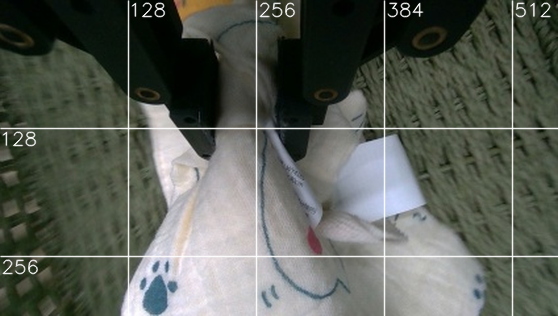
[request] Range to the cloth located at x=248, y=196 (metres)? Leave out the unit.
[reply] 0.073
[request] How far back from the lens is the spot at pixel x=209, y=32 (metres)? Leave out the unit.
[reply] 0.087
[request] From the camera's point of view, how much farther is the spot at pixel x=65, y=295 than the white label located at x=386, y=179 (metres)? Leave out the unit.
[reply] 0.042
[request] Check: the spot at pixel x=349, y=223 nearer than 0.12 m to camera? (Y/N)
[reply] Y
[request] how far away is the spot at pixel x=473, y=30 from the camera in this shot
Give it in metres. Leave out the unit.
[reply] 0.129
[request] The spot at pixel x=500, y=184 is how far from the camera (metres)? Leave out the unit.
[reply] 0.126
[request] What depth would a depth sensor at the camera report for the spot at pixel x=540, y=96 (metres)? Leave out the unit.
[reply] 0.125
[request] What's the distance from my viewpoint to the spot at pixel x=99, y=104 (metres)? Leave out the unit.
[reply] 0.145
